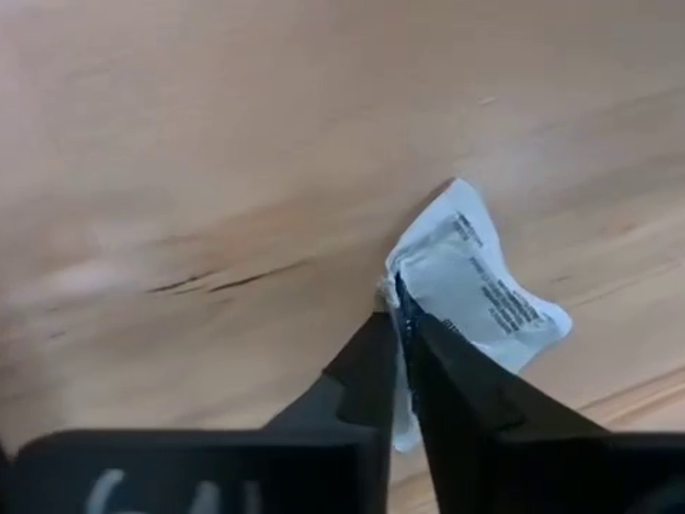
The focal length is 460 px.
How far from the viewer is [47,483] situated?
3.5 centimetres

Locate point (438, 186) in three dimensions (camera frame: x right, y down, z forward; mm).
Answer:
(21, -16, 102)

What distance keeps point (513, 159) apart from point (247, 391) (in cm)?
7.9

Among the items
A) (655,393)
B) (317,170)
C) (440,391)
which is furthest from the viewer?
(655,393)

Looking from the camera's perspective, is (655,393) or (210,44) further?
(655,393)

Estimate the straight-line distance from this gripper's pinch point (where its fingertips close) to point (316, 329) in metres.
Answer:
0.022

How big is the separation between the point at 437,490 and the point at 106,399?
6.9 cm

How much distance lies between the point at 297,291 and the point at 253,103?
0.040 metres

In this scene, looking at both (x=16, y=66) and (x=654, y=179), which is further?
(x=654, y=179)

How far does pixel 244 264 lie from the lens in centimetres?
9.8

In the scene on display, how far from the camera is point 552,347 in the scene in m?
0.115

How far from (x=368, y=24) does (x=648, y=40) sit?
0.219ft

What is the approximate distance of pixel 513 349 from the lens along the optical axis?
0.368 ft

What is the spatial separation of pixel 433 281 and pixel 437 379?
0.109ft

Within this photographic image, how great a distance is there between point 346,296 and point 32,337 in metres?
0.063

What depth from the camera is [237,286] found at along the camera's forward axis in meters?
0.098

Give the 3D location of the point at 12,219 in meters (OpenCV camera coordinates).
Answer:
(-0.062, -0.007, 0.089)

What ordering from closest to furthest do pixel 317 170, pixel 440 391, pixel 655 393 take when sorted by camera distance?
pixel 440 391, pixel 317 170, pixel 655 393

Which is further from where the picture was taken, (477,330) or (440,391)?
(477,330)

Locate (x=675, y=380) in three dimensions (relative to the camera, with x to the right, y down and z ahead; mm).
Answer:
(94, 35, 124)

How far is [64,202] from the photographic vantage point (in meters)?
0.090

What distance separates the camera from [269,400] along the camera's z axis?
0.343 ft

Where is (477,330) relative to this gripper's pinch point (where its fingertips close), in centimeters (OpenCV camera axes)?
(1.7, -0.2, 0.0)

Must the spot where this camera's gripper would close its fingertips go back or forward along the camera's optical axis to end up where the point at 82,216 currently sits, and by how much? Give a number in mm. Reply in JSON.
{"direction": "back", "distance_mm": 18}

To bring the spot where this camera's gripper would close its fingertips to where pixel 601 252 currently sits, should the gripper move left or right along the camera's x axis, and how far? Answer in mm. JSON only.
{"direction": "right", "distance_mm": 50}

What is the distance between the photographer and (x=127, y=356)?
0.097 meters

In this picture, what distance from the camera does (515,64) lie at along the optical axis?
9.9 centimetres
